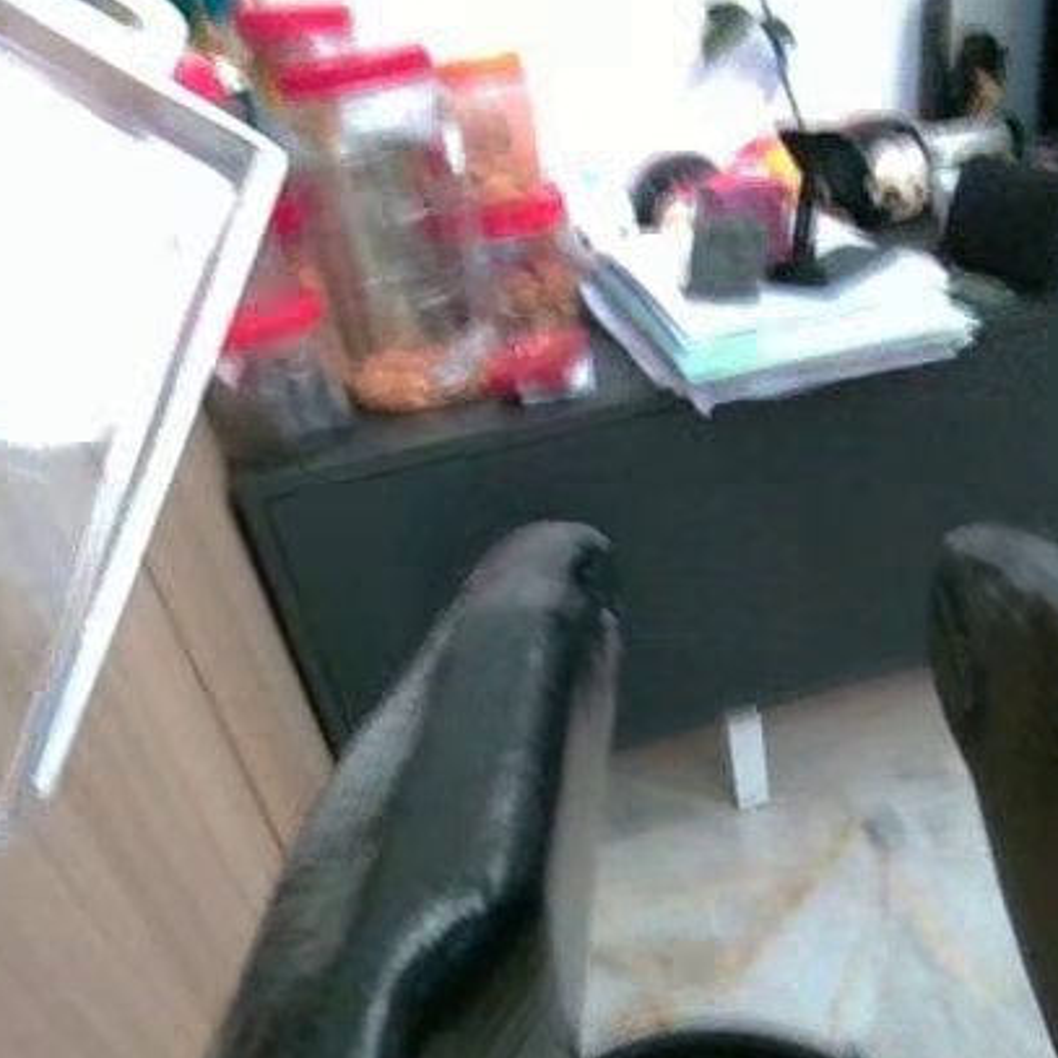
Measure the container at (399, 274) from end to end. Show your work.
True size ~ 24.7 cm
Endpoints: (354, 55), (427, 406)
Size in the image = sqrt((427 - 354)**2 + (406 - 55)**2) = 359 px
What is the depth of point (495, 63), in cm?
83.6
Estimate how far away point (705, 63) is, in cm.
103.2
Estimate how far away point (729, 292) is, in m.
0.775
